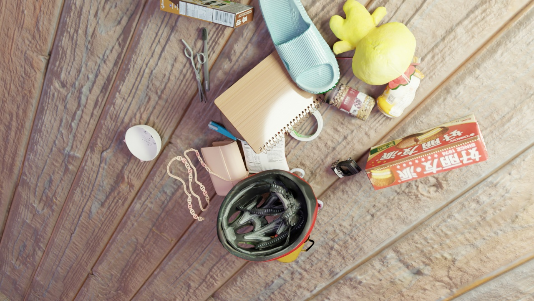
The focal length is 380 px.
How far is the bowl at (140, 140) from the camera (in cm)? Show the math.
Opposite edges: (123, 141), (161, 141)
Real size: about 11.4 cm
Size in pixels = 161 - 123 = 38 px
Depth = focal length * real size / size in pixels = 380 * 11.4 / 38 = 114.0 cm
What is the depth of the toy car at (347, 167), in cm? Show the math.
Opposite edges: (332, 170), (357, 164)
Real size: about 6.4 cm
Size in pixels = sqrt((357 - 332)^2 + (170 - 164)^2) = 26 px
Depth = focal length * real size / size in pixels = 380 * 6.4 / 26 = 93.5 cm
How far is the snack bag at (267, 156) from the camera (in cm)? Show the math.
Opposite edges: (244, 158), (285, 154)
Real size: about 10.9 cm
Size in pixels = sqrt((285 - 244)^2 + (158 - 154)^2) = 41 px
Depth = focal length * real size / size in pixels = 380 * 10.9 / 41 = 101.0 cm
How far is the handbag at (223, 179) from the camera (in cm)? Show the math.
Opposite edges: (173, 178), (236, 141)
Real size: about 19.9 cm
Size in pixels = sqrt((236 - 173)^2 + (178 - 141)^2) = 73 px
Depth = focal length * real size / size in pixels = 380 * 19.9 / 73 = 103.6 cm
